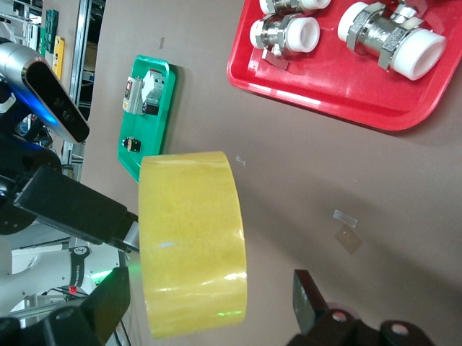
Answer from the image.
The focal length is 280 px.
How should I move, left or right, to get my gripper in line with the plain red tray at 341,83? right
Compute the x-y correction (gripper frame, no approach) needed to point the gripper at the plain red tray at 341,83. right: 14.8 cm, up: 15.1 cm
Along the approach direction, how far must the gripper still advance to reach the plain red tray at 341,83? about 20.1 cm
